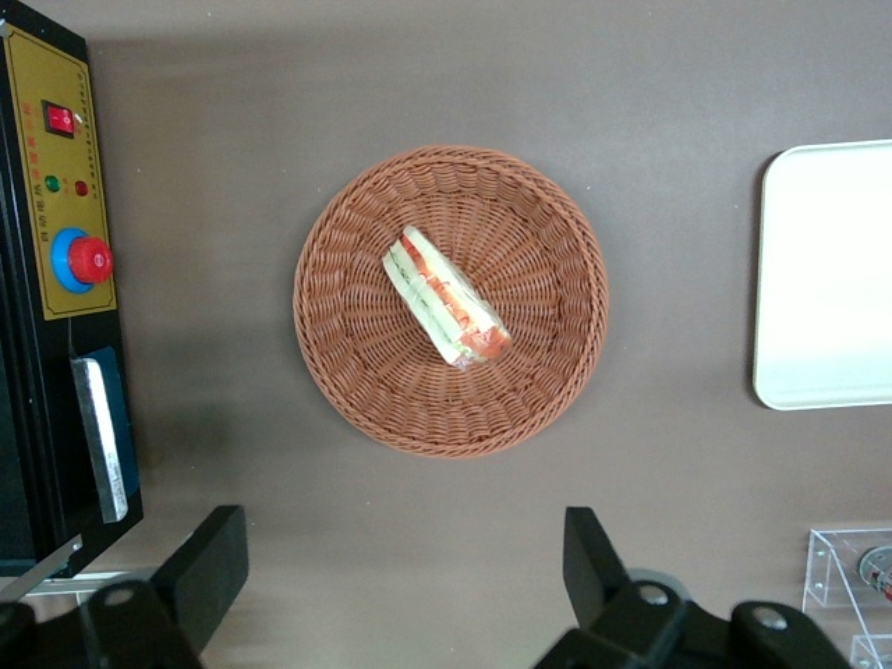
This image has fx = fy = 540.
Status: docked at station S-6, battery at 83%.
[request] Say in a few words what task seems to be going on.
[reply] Handling a wrapped sandwich
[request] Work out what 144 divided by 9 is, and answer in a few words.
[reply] It is 16
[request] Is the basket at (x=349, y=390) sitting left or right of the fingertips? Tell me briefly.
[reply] I'd say left.
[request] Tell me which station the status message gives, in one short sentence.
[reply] The status message gives station S-6.
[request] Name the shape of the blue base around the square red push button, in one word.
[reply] Round; the red push button is round too, not square.
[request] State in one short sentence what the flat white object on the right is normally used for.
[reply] A tray like that is normally used for holding or carrying food and other items.
